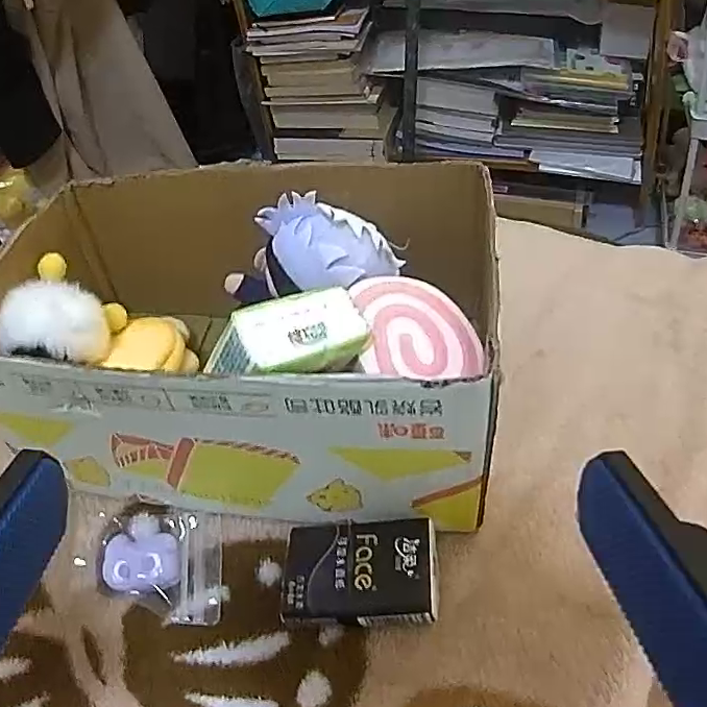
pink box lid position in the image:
Not in view.
white-haired doll (x, y):
(317,247)
estimated depth of the pink swirl cushion at (421,341) (cm):
25.8
